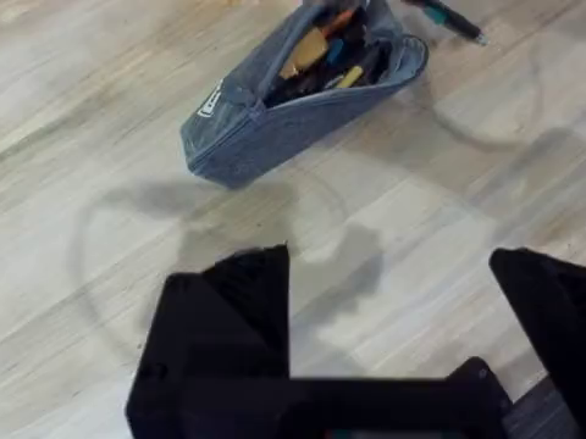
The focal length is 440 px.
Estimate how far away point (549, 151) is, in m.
0.483
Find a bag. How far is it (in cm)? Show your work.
Pixel: (293, 103)
Endpoints: (264, 39), (325, 135)
Size in pixels = sqrt((325 - 264)**2 + (135 - 39)**2) = 114 px
Physical size ~ 9.6 cm
Distance = focal length * physical size / size in pixels = 440 * 9.6 / 114 = 37.1 cm
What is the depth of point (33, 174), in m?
0.396
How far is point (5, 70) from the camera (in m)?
0.392
